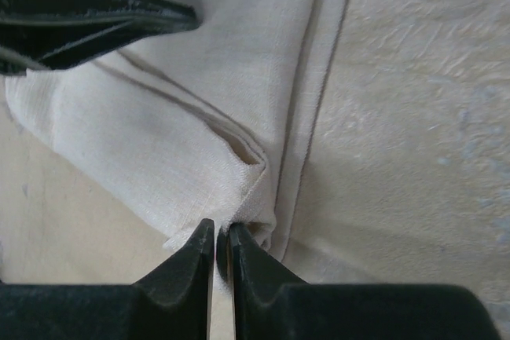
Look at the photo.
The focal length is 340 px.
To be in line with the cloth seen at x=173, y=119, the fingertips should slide 28 mm to the left.
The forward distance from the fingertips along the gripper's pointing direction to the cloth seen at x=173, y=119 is 72 mm.
